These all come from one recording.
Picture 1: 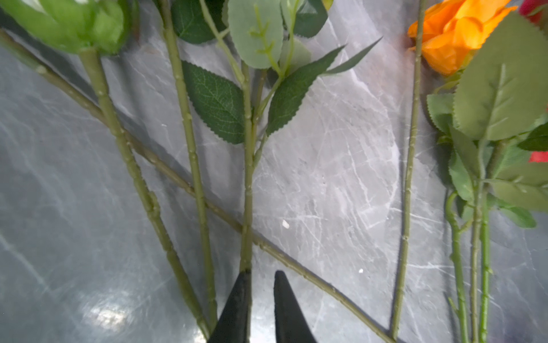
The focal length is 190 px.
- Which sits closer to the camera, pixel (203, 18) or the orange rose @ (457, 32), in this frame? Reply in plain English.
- That would be pixel (203, 18).
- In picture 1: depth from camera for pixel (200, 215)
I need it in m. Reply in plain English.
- The depth is 0.106 m.
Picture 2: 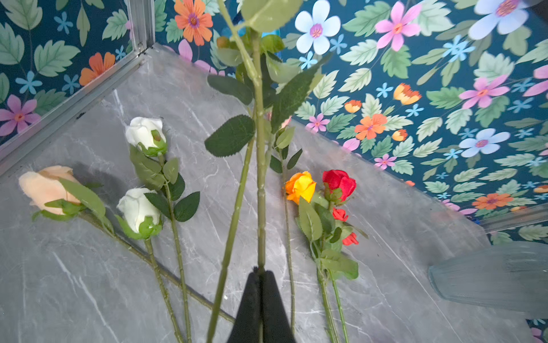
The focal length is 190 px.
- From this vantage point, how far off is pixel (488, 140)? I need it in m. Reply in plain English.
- Estimated at 0.473 m.
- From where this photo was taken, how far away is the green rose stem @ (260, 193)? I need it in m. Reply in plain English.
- Maybe 0.114 m.
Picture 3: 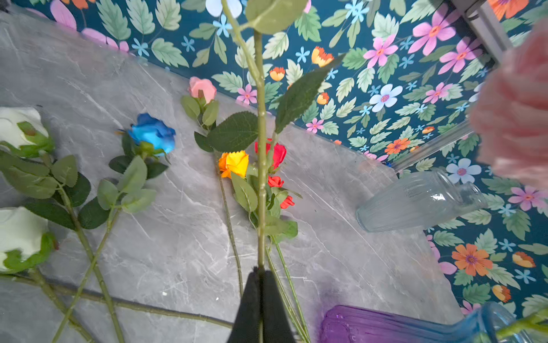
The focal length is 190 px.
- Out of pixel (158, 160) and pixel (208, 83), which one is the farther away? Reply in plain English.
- Pixel (208, 83) sits farther back.
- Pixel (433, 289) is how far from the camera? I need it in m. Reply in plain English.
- Estimated at 0.538 m.
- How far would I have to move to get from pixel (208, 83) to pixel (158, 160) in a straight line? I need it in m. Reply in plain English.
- Approximately 0.191 m.
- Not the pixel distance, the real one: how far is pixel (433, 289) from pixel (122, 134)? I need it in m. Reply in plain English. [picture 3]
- That's roughly 0.833 m.
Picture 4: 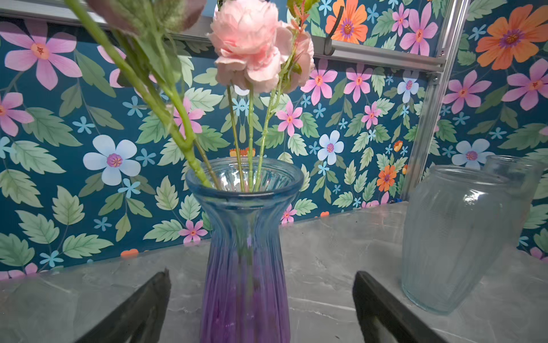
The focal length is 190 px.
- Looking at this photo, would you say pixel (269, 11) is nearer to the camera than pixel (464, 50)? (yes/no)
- yes
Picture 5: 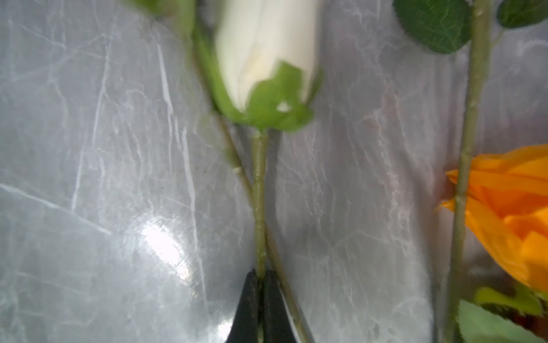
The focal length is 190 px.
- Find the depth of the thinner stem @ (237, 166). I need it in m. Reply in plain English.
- Its depth is about 0.097 m.
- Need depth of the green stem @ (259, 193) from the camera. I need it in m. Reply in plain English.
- 0.094 m or so.
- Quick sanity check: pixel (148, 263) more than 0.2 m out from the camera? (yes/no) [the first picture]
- no
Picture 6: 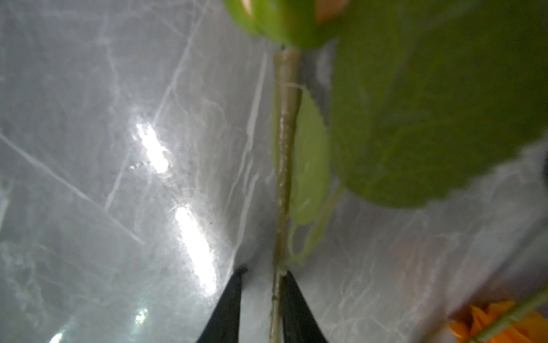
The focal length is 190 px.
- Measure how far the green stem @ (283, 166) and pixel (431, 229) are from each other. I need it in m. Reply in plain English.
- 0.078 m
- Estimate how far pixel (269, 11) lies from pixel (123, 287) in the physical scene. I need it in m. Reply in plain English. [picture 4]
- Around 0.412 m.
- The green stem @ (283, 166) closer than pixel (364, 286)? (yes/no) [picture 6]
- yes
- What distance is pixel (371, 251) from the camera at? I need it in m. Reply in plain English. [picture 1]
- I'd estimate 0.145 m.
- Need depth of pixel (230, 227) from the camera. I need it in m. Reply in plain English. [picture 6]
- Roughly 0.086 m.
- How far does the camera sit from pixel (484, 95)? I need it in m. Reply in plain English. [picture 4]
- 0.498 m.
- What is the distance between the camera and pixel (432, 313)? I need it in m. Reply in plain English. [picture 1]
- Approximately 0.159 m.
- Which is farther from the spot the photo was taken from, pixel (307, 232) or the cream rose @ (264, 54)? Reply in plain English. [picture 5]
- The more distant is pixel (307, 232).
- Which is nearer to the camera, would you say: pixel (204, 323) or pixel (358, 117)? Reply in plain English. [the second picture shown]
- The nearer one is pixel (204, 323).
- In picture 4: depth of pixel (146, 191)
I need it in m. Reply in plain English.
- The camera is 0.393 m from pixel (146, 191).
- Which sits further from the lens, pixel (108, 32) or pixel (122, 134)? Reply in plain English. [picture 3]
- Pixel (108, 32) is deeper.
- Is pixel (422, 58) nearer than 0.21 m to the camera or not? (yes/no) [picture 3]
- no
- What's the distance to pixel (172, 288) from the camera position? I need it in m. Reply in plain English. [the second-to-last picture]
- About 0.096 m from the camera.
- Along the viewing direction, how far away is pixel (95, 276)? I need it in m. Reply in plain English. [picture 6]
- Roughly 0.092 m.
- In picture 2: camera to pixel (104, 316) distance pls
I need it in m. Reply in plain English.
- Depth: 0.208 m.
